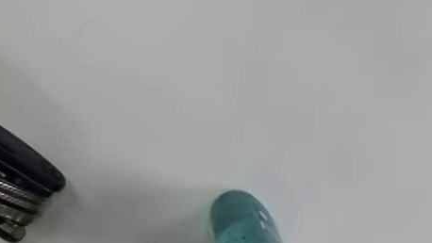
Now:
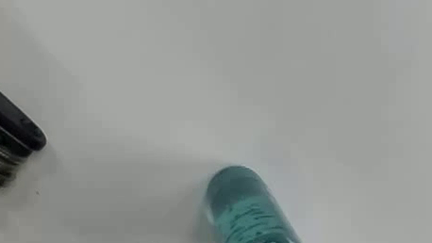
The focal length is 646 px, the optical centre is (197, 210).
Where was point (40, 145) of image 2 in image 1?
[60, 187]
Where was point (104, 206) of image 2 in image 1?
[121, 231]
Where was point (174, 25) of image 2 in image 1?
[170, 74]
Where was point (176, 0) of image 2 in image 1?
[170, 52]
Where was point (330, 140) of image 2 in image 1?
[319, 162]
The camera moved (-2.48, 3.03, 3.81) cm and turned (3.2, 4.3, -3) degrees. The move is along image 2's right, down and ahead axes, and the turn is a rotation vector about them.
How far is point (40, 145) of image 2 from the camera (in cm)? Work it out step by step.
Same point in image 1: (60, 187)
Lens distortion: small
Corrected for the turn = (60, 187) rotated by (-3.2, -4.3, 3) degrees = (9, 214)
Disparity in y = 214 - 145 = 69 px
Pixels from centre = 214 - 210 = 4 px
Depth = (focal length * move down - pixels from centre * move ahead) / disparity = (646 * 3.03 - 4 * 3.81) / 69 = (1957.38 - 15.24) / 69 = 1942.14 / 69 = 28.1 cm
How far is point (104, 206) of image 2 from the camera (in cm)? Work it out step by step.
Same point in image 1: (121, 231)
Lens distortion: small
Corrected for the turn = (121, 231) rotated by (-3.2, -4.3, 3) degrees = (69, 262)
Disparity in y = 262 - 206 = 56 px
Pixels from centre = 262 - 210 = 52 px
Depth = (focal length * move down - pixels from centre * move ahead) / disparity = (646 * 3.03 - 52 * 3.81) / 56 = (1957.38 - 198.12) / 56 = 1759.26 / 56 = 31.4 cm
